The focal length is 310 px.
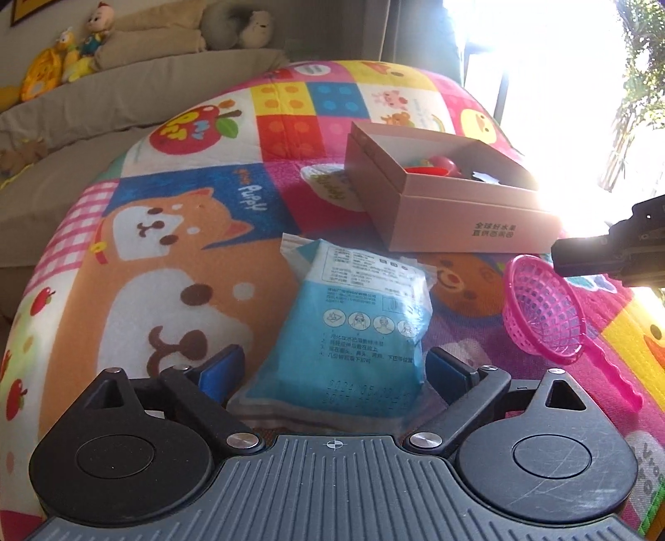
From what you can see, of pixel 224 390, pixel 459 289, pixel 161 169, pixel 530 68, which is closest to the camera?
pixel 224 390

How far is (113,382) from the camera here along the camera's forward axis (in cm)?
7.6

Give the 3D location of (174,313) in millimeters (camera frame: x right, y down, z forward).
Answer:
(-101, 25, 178)

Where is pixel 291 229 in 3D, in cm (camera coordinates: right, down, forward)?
(-3.7, -4.0, 27.1)

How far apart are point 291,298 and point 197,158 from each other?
0.290m

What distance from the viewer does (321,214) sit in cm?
29.9

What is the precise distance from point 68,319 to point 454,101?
0.756 m

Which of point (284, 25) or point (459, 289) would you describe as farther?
point (284, 25)

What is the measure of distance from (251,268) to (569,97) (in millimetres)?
2638

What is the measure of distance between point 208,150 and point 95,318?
30.0 centimetres

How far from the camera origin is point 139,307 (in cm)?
17.6

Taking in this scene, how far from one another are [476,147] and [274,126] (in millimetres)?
304

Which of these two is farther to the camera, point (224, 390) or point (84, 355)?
point (84, 355)

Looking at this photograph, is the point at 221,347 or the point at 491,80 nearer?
the point at 221,347

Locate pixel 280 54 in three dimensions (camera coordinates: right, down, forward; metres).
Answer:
(-0.205, -0.845, 0.966)

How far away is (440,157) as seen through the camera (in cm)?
38.2

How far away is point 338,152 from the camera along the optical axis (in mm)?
457

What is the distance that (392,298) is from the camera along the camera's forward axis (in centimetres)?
13.7

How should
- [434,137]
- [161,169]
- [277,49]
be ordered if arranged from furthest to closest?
[277,49] → [434,137] → [161,169]

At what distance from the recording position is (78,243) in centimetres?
22.0

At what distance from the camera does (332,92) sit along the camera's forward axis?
1.615ft

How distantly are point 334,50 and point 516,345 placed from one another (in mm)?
1286

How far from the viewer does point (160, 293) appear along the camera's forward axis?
7.47 inches
